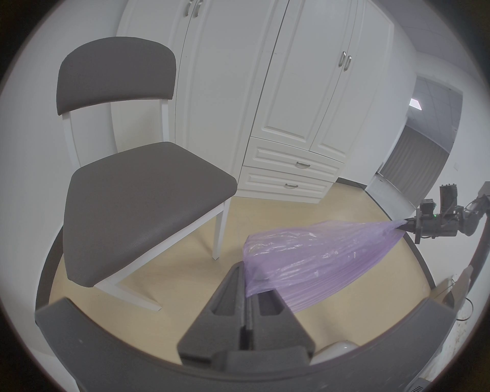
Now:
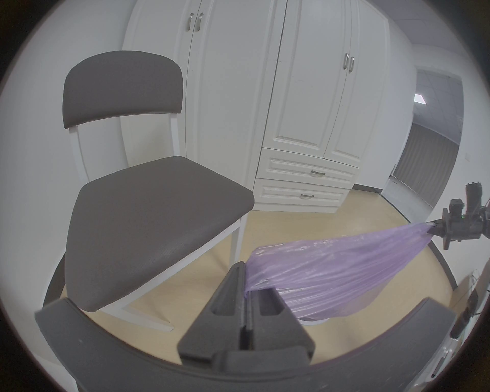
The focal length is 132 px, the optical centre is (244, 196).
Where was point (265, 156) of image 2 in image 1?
[252, 145]
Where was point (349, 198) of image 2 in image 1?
[332, 190]
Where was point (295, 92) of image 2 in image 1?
[287, 85]
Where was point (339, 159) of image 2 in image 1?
[325, 153]
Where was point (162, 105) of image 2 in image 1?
[154, 92]
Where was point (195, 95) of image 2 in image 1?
[186, 81]
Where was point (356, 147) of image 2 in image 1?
[342, 143]
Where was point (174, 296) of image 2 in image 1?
[161, 277]
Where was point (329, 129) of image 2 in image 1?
[318, 123]
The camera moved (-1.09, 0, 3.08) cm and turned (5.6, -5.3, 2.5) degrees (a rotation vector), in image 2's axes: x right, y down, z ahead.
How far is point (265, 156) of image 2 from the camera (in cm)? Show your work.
Match in image 1: (252, 145)
Lens distortion: small
Corrected for the turn = (252, 145) rotated by (-5.6, 5.3, -2.5) degrees = (262, 158)
Disparity in x = 262 - 265 = -3 px, too small to triangulate
Estimated depth ~ 70.4 cm
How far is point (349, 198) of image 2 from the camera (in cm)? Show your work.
Match in image 1: (332, 190)
Lens distortion: too large to triangulate
Estimated depth ~ 134.7 cm
